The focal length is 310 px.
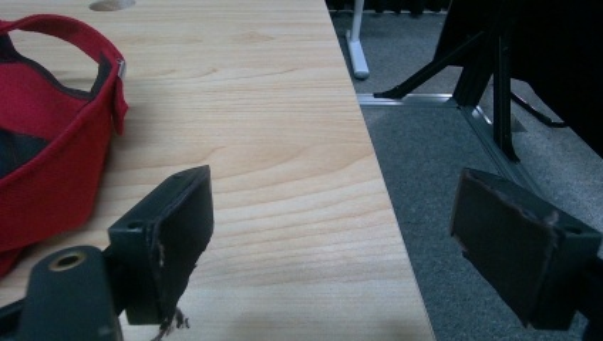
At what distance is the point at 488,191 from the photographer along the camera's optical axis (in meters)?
0.08

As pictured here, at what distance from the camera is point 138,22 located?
1.062 feet

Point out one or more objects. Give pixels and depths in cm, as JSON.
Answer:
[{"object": "grey carpet", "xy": [441, 171], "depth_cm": 103.5}]

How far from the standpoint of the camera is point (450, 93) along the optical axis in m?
1.34

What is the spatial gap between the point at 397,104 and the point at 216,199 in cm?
127.1

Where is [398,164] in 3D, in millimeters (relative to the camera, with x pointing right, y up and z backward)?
(335, 21, -1058)

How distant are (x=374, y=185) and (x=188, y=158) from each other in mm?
106

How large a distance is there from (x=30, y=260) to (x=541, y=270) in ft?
0.59

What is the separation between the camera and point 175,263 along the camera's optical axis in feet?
0.24

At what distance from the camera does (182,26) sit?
0.32 meters

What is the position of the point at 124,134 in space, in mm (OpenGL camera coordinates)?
(-110, 22, -191)

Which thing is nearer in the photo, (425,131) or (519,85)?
(425,131)

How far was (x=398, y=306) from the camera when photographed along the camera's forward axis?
121mm

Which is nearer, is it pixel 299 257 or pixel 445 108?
pixel 299 257

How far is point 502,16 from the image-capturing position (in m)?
1.03

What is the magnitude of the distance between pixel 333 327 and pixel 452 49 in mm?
1292

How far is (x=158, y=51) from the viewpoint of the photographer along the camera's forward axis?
274mm

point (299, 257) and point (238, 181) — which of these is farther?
point (238, 181)
